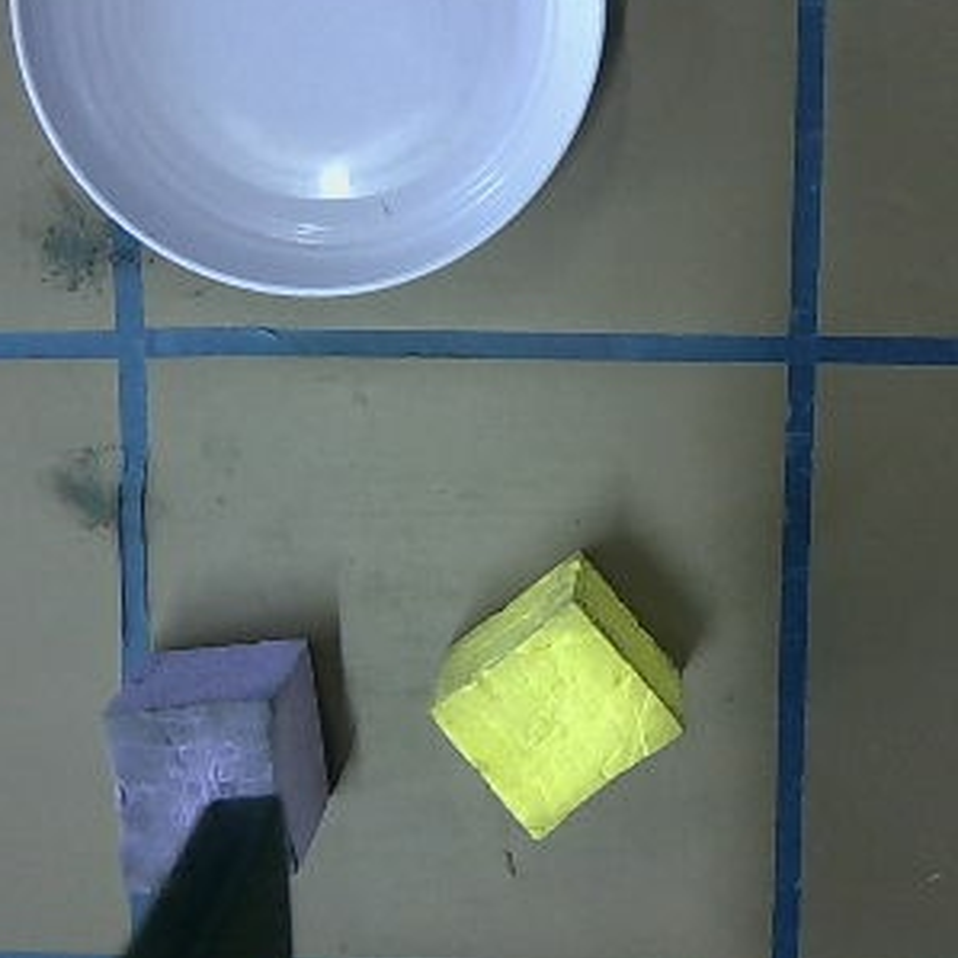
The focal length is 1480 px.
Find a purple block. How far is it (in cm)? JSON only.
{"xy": [219, 757], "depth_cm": 48.9}
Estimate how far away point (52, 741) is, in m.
0.550
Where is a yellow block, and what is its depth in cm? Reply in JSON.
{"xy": [555, 690], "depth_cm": 48.4}
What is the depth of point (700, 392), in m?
0.533
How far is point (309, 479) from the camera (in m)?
0.538
